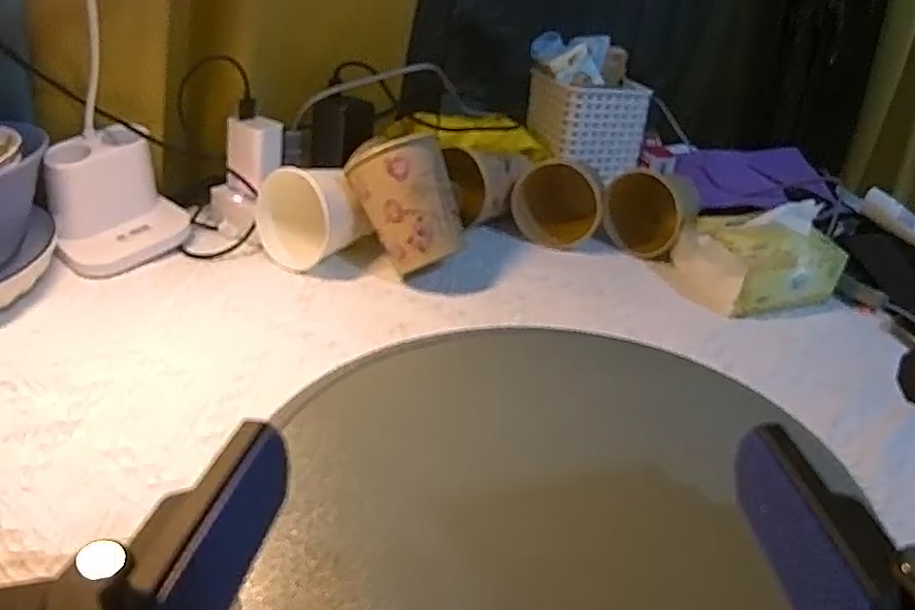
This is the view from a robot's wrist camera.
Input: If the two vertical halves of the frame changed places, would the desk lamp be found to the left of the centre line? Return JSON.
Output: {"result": "no"}
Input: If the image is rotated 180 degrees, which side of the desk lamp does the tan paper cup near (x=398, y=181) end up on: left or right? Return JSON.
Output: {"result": "left"}
